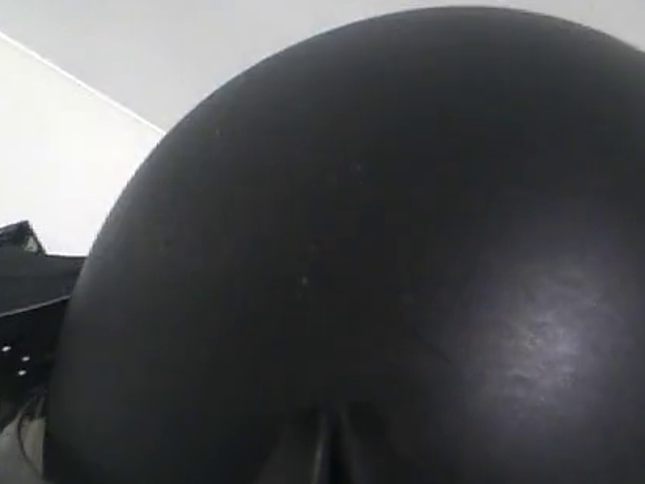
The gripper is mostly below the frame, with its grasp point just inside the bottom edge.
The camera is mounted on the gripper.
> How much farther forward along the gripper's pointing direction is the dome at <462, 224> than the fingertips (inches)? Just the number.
0.2
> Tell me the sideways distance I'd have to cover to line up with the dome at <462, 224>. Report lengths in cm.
right: 1.9
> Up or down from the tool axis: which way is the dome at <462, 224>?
up
